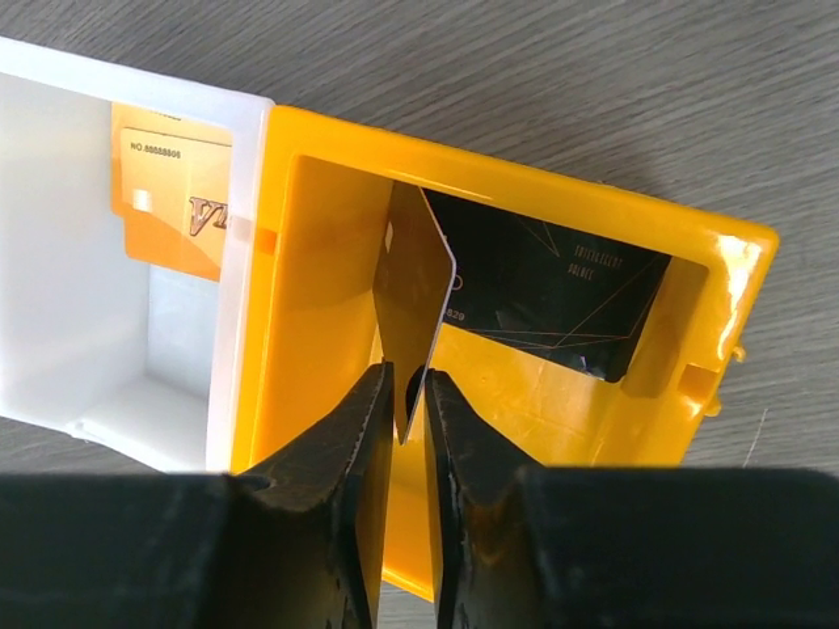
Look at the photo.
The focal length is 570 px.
Query: Should the TCP slide left or right to align with the orange bin seen at column 315, row 300? Reply in plain English.
Result: Left!
Query: left/right distance from the fingertips to the gold-orange card seen at column 171, row 184
Reply in plain English.
Result: 9.4 centimetres to the left, more or less.
Query: Does the white bin seen at column 13, row 262 appear on the left or right relative to the tool tip? Reply in plain English.
Result: From what I can see, left.
Query: How far are the fingers' ends from the black card seen at column 551, row 282? Reply in plain English.
Result: Around 6.6 centimetres to the black card seen at column 551, row 282.
Query: In the direction the gripper is pointing, how far off is the orange bin seen at column 315, row 300? Reply in plain English.
Result: Around 3.5 centimetres forward.
Query: How far must you still advance to be level with the white bin seen at column 13, row 262? Reply in plain English.
Result: Looks like 6.7 centimetres.
